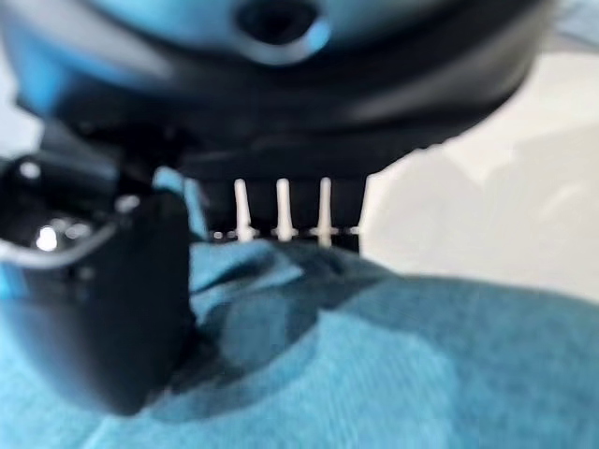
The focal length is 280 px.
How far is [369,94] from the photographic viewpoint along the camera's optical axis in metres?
0.051

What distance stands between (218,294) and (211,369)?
0.024m

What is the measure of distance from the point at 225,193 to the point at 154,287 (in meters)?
0.053

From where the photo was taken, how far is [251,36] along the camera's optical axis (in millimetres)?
41

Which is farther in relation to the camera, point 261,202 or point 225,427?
point 261,202

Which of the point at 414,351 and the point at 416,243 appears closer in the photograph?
the point at 414,351

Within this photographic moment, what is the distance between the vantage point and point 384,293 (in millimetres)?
89

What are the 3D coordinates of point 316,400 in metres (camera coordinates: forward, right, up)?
(0.073, 0.005, -0.043)

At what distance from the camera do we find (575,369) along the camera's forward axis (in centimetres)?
7.0

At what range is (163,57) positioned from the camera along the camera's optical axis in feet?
0.136

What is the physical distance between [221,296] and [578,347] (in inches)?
4.02

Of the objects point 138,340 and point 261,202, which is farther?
point 261,202

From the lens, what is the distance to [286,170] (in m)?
0.082

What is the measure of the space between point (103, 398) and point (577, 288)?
32.4 centimetres

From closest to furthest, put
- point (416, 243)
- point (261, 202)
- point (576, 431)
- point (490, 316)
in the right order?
point (576, 431) → point (490, 316) → point (261, 202) → point (416, 243)

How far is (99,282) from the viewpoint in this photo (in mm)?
53

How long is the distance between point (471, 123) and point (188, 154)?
6.4 centimetres

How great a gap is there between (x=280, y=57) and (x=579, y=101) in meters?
0.351

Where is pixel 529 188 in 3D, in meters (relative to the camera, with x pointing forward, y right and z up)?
(0.276, 0.226, 0.045)

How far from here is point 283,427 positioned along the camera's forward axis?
0.070 metres

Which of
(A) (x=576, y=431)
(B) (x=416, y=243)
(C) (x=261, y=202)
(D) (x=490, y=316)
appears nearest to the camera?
(A) (x=576, y=431)

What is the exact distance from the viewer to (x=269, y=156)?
0.233ft

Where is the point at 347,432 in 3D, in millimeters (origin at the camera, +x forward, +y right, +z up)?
(69, 12, -48)
